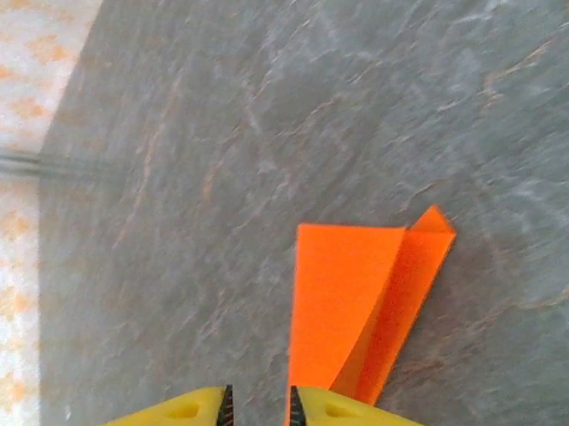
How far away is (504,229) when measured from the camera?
0.152 metres

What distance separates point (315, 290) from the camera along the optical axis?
216 millimetres

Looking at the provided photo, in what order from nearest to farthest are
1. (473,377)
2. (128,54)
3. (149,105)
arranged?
(473,377)
(149,105)
(128,54)

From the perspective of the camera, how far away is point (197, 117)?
0.331 meters

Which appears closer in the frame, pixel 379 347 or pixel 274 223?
pixel 379 347

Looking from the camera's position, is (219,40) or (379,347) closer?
(379,347)

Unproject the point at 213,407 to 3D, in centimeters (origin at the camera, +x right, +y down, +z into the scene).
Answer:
(-1.2, 3.3, 7.8)

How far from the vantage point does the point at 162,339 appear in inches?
13.53

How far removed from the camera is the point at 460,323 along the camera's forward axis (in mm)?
160

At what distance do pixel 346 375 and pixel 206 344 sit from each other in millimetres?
128

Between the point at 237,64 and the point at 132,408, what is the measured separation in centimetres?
28.8

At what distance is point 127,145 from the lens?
44.2cm

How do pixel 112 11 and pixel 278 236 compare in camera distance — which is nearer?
pixel 278 236

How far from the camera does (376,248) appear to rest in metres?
0.191

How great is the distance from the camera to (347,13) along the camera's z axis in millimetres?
219

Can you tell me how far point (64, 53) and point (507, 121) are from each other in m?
0.649

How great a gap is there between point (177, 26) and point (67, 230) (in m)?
0.348

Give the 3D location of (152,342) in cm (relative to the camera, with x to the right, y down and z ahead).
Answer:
(-10.3, 10.2, 35.7)

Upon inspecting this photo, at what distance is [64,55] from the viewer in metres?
0.649

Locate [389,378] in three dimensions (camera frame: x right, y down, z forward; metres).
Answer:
(0.041, 0.064, 0.181)

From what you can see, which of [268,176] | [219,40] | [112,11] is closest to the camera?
[268,176]

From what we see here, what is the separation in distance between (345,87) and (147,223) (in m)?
0.229

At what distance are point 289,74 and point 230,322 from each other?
0.470 ft
